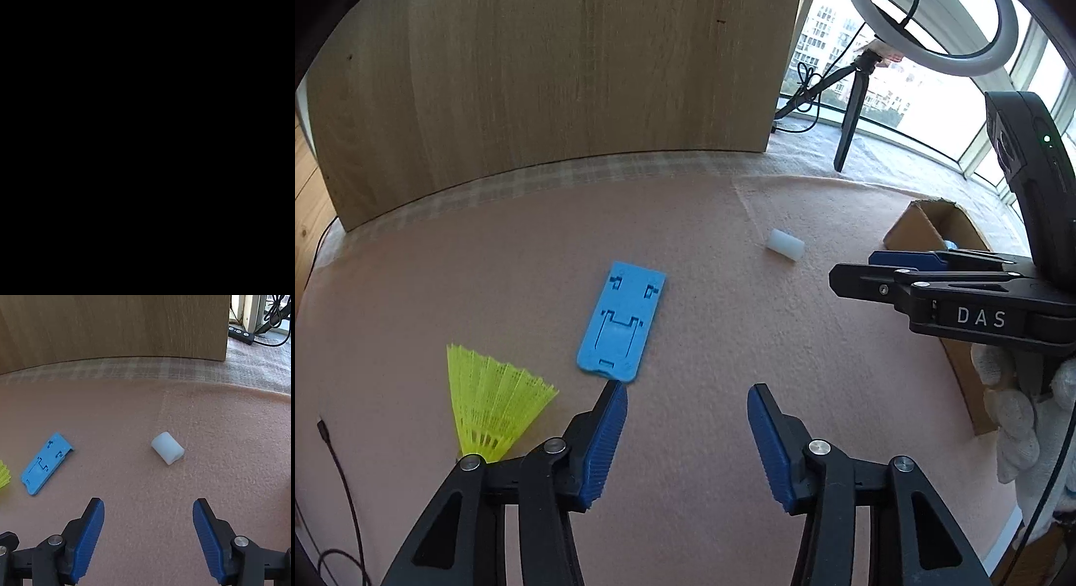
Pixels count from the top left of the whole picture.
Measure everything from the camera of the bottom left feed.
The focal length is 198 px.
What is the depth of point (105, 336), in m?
0.26
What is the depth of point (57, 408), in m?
0.26
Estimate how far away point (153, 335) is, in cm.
24.1
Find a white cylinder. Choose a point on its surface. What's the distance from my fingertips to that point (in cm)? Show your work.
Where the fingertips would meet: pixel (149, 505), depth ≈ 12.9 cm
White cylinder: pixel (166, 448), depth ≈ 18.9 cm
Ahead = object depth − fingertip depth = 18.9 − 12.9 = 6.0 cm
Right of the fingertips ≈ 1.7 cm
Down from the fingertips ≈ -3.9 cm
Straight-line distance = √(ahead² + right² + down²) = √(6.0² + 1.7² + (-3.9)²) = 7.4 cm
